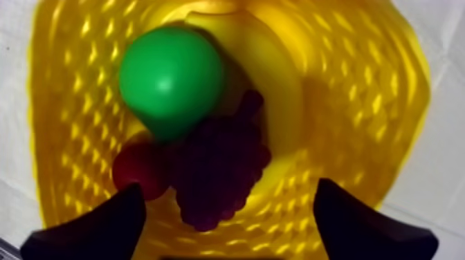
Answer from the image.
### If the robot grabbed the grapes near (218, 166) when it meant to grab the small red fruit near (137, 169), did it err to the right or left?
right

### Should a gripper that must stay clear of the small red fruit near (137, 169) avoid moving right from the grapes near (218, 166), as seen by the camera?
no

